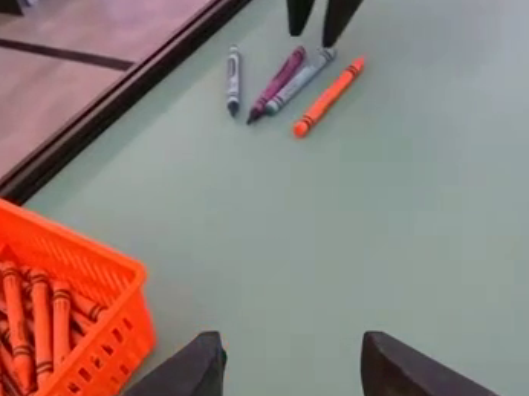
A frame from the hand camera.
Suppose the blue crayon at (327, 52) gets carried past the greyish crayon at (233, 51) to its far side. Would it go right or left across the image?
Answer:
Left.
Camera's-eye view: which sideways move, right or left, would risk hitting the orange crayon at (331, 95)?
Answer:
Right.
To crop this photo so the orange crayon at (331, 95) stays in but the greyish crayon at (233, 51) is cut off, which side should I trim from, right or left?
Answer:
Left.
